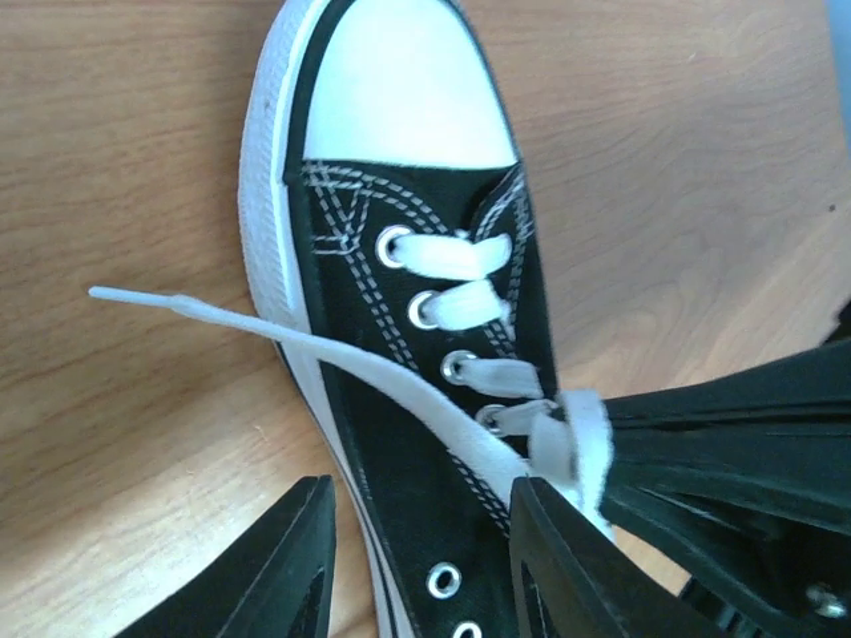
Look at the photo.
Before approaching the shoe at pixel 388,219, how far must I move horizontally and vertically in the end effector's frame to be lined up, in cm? Left by 0.8 cm and up by 4.3 cm.
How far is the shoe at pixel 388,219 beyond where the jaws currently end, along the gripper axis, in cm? 4.2 cm.
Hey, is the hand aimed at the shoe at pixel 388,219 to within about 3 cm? no
